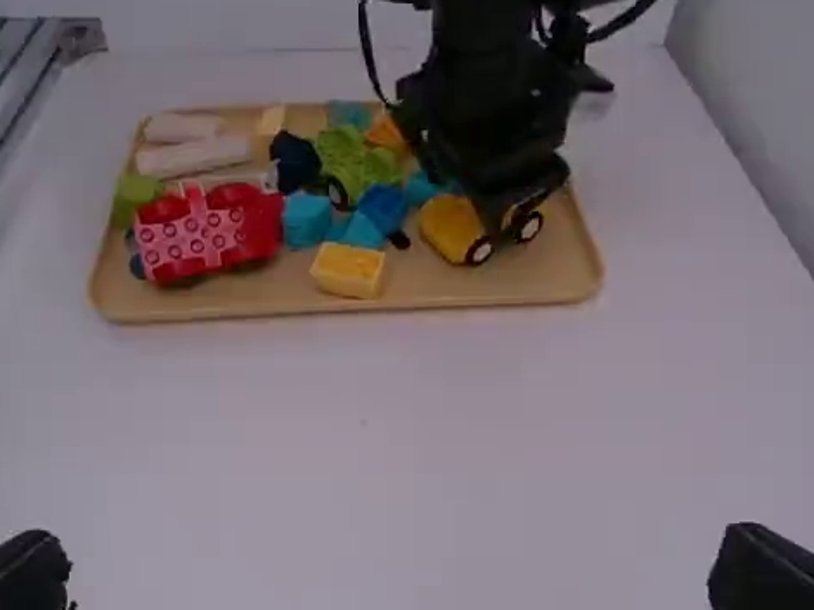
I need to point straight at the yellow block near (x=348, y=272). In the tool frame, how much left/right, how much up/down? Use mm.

The gripper should go 30 mm to the left and 111 mm down.

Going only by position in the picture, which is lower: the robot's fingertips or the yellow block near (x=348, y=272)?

The robot's fingertips are lower in the picture.

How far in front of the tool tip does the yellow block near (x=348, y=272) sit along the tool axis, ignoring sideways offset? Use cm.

Looks like 37.8 cm.

